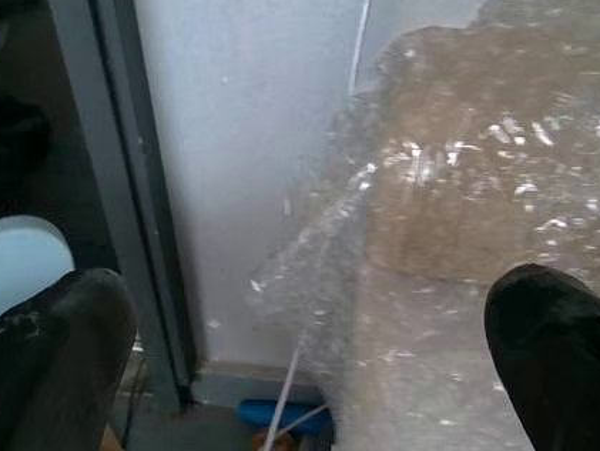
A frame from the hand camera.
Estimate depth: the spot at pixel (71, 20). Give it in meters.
0.664 m
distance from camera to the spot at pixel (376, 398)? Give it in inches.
8.5 in
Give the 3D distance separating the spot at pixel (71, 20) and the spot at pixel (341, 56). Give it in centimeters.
31.5 cm
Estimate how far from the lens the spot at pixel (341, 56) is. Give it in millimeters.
709 mm
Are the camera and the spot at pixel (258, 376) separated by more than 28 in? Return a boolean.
True
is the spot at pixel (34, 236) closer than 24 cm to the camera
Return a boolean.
False
